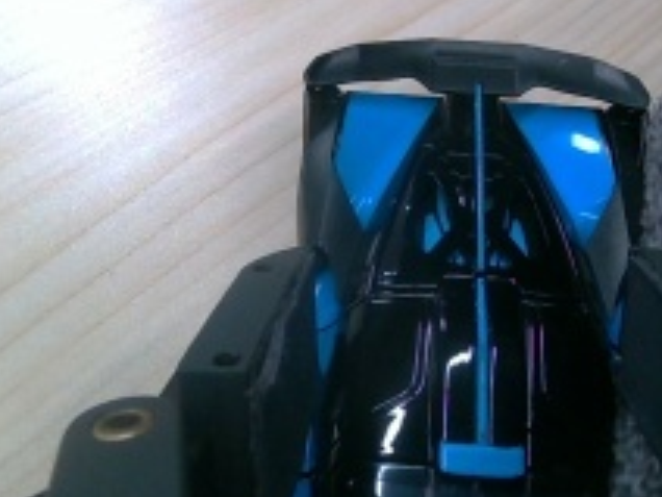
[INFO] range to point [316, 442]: 8.9 cm.
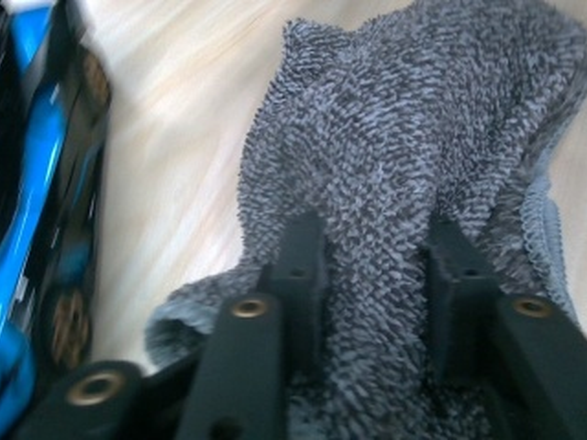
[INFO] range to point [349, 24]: 17.7 cm.
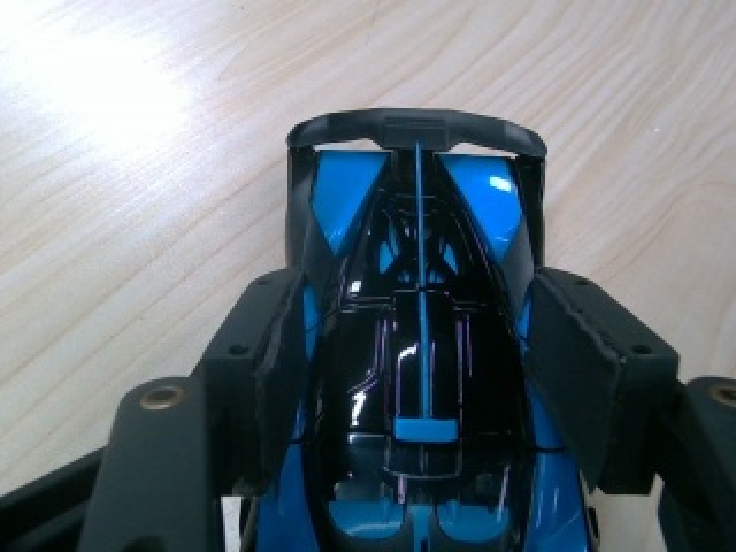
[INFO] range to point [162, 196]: 16.2 cm.
